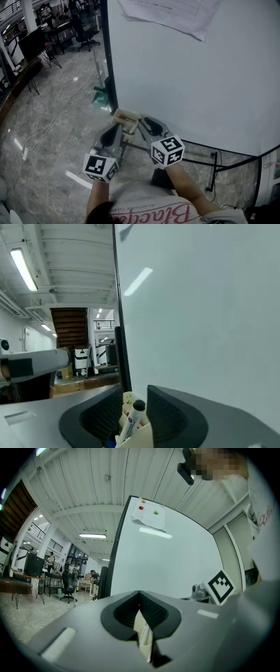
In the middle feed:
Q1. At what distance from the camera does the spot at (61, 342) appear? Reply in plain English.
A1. 349 cm or so.

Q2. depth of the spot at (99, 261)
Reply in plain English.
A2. It's roughly 172 cm from the lens.

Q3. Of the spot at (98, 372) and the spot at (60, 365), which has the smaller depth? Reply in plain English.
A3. Looks like the spot at (60, 365).

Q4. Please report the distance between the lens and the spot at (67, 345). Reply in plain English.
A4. About 360 cm from the camera.

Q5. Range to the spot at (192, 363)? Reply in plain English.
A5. The spot at (192, 363) sits about 11 cm away.

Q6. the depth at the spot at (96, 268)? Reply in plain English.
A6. I'd estimate 189 cm.

